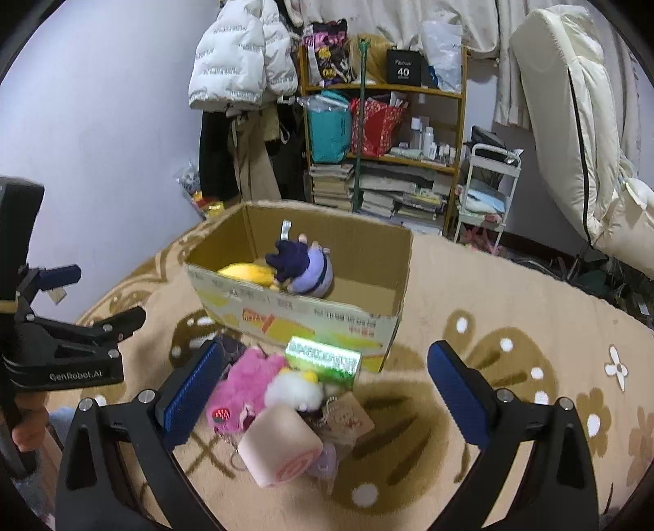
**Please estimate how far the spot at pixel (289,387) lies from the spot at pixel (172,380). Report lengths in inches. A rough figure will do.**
The distance separating the spot at pixel (289,387) and the spot at pixel (172,380) is roughly 7 in.

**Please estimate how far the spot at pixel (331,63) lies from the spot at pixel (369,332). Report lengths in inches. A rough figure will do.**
The distance separating the spot at pixel (331,63) and the spot at pixel (369,332) is roughly 43 in.

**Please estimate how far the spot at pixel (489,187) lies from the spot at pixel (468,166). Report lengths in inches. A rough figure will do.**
The distance separating the spot at pixel (489,187) and the spot at pixel (468,166) is roughly 9 in.

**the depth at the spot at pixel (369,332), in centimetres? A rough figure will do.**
The camera is separated from the spot at pixel (369,332) by 22 cm.

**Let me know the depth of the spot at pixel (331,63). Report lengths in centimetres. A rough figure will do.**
The spot at pixel (331,63) lies at roughly 80 cm from the camera.

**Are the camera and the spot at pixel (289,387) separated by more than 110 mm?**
Yes

